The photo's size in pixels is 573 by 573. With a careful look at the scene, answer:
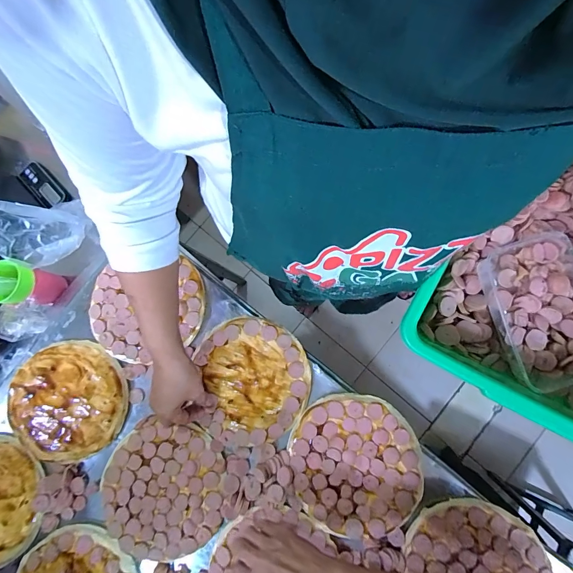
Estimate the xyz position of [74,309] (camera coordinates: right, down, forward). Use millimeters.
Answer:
(-385, 41, 632)

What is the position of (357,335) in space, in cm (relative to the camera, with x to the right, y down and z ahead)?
(28.6, 19.4, 134.0)

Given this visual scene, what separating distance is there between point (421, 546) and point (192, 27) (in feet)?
2.132

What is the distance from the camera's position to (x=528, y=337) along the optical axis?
0.400 metres

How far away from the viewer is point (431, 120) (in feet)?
0.544

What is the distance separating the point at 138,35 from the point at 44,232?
23.70 inches

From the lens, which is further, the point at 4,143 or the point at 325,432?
the point at 4,143

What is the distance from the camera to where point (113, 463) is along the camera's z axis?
22.62 inches

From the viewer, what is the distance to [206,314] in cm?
60.5

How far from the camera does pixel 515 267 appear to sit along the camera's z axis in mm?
412

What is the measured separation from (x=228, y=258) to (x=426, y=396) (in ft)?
3.193

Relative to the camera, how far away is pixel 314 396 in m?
0.556

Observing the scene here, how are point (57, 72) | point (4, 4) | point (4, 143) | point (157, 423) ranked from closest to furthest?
point (4, 4) → point (57, 72) → point (157, 423) → point (4, 143)

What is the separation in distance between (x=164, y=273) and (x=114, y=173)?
6.39 inches

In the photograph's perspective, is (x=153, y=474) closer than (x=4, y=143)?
Yes

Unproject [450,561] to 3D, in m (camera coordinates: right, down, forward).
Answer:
(0.233, 0.388, 0.485)

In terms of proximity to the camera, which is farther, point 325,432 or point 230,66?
point 325,432

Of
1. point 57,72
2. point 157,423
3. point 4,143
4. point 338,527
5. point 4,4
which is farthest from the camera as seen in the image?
point 4,143

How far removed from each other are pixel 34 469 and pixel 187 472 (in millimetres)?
267

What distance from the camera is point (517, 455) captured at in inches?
49.60

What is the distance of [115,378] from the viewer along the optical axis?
591mm

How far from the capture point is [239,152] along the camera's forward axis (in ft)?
0.660

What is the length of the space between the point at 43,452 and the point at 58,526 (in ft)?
0.429
